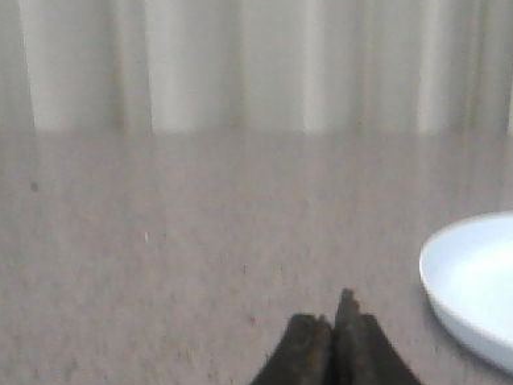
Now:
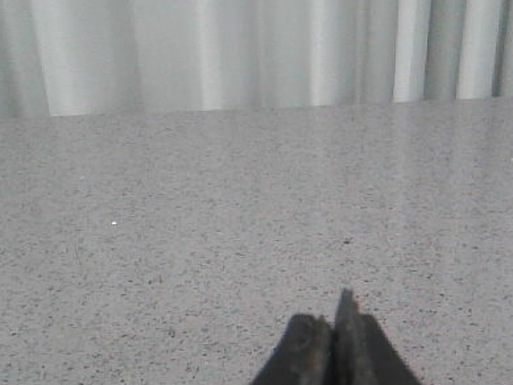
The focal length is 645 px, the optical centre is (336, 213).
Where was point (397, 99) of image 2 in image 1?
[512, 131]
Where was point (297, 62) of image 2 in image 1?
[405, 84]
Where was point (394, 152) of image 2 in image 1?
[511, 169]
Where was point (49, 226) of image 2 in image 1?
[134, 210]
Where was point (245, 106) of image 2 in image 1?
[347, 128]
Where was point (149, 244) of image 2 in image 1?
[236, 231]
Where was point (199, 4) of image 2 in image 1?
[308, 19]
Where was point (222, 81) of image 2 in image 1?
[325, 99]
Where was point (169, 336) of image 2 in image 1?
[247, 314]
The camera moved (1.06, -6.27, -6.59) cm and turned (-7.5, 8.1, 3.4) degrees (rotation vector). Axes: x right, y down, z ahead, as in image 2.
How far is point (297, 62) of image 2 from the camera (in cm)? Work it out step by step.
In image 1: (405, 84)
Lens distortion: small
Without the rotation = (405, 84) rotated by (7.5, -8.1, -3.4) degrees = (304, -7)
Disparity in y = -7 - 62 = -69 px
Pixels from centre = -7 - 213 = -220 px
Depth = (focal length * move down - pixels from centre * move ahead) / disparity = (645 * (-6.27) - (-220) * (-6.59)) / (-69) = (-4044.15 - 1449.8) / (-69) = -5493.95 / (-69) = 79.6 cm
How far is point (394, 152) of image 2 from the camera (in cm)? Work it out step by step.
In image 1: (511, 169)
Lens distortion: small
Without the rotation = (511, 169) rotated by (7.5, -8.1, -3.4) degrees = (413, 78)
Disparity in y = 78 - 152 = -74 px
Pixels from centre = 78 - 213 = -135 px
Depth = (focal length * move down - pixels from centre * move ahead) / disparity = (645 * (-6.27) - (-135) * (-6.59)) / (-74) = (-4044.15 - 889.65) / (-74) = -4933.8 / (-74) = 66.7 cm
